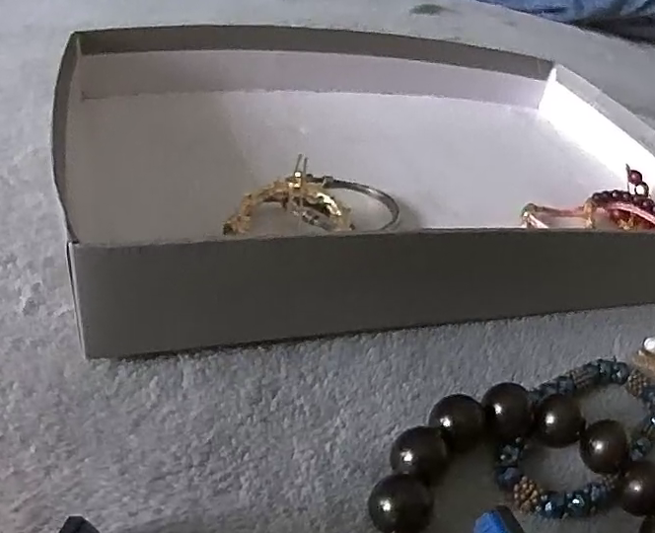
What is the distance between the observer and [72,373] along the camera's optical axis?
0.143m

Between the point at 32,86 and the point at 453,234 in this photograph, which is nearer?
the point at 453,234

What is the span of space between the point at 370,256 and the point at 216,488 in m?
0.068

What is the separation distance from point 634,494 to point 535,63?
0.302 metres

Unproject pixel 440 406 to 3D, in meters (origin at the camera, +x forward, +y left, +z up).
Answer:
(0.144, -0.028, -0.033)

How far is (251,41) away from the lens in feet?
0.972

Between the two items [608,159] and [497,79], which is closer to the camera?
[608,159]

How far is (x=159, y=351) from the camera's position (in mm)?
151

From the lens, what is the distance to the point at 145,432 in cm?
13.4

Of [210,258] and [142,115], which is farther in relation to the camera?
[142,115]

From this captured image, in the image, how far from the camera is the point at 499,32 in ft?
2.035

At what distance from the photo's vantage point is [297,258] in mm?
146

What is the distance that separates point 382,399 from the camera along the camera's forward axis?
0.511 feet

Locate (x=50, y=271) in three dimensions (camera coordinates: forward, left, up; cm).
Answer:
(17.4, 8.4, 0.0)

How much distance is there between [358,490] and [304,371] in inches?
1.49

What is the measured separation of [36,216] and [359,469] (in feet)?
0.462

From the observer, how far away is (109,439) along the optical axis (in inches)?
5.12

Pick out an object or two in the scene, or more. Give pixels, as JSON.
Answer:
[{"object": "smaller blue bead bracelet", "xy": [582, 442]}]
